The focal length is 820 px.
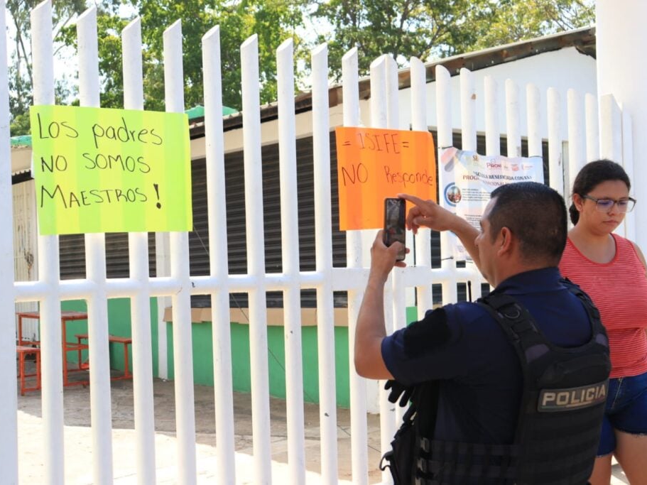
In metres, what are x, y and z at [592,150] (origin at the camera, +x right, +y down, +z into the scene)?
(1.77, -0.61, 5.40)

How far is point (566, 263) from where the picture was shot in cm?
342

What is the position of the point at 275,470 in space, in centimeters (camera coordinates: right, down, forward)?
(-34, 164, 587)

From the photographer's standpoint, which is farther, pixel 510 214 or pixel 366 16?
pixel 366 16

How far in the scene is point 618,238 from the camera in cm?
362

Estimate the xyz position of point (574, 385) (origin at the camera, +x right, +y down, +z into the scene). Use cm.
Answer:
(66, 38, 216)

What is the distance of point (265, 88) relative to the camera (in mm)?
26078

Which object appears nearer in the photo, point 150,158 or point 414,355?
point 414,355

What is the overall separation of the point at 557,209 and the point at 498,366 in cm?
51

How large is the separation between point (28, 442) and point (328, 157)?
180 inches

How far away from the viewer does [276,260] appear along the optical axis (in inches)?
350

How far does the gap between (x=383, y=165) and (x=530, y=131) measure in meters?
1.34

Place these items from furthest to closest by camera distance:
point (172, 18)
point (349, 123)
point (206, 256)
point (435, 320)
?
point (172, 18)
point (206, 256)
point (349, 123)
point (435, 320)

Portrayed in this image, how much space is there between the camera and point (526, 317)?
214 cm

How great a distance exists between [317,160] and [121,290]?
1.20m

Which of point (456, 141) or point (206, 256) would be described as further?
point (206, 256)

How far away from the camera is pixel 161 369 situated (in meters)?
10.4

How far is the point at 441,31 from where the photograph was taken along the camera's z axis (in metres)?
25.7

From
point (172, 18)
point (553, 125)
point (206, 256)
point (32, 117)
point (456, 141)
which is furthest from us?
point (172, 18)

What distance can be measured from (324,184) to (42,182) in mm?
1411

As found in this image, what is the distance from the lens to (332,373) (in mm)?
4005

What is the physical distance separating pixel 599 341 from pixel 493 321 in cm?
34

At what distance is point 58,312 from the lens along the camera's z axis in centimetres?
319
